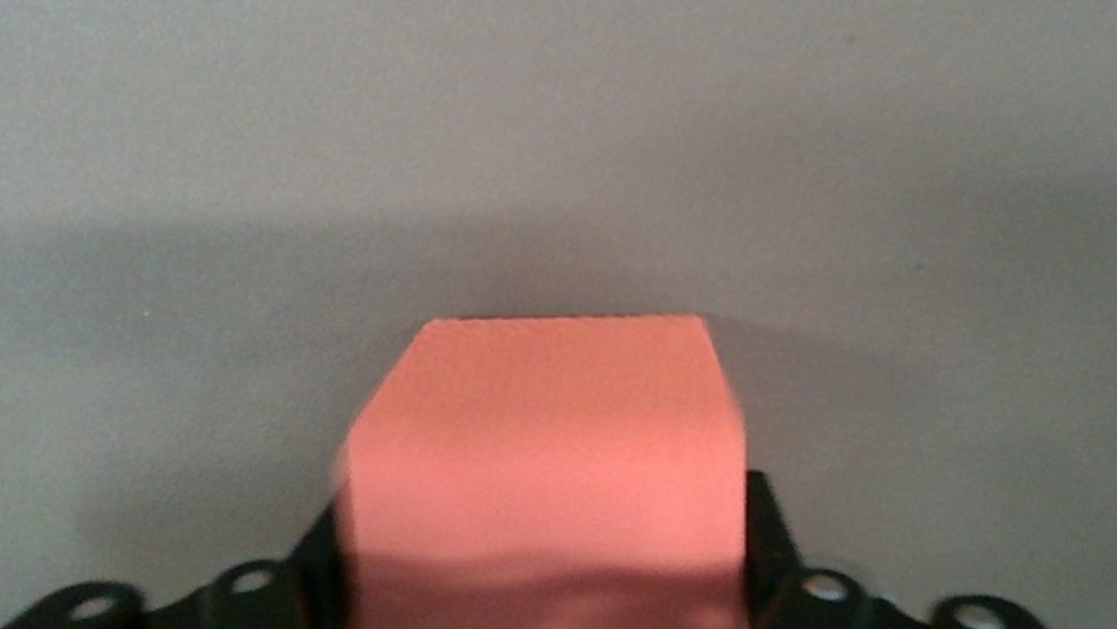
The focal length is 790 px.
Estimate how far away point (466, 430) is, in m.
0.120
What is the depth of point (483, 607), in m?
0.118
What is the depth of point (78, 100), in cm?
16.4
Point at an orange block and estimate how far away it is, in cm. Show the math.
Pixel: (544, 499)
Edge pixels: (340, 511), (743, 511)
Apparent size = 743 − 340 = 403 px
Actual size ≈ 6.1 cm
Depth = focal length × actual size ÷ apparent size = 790 × 6.1 ÷ 403 = 12.0 cm
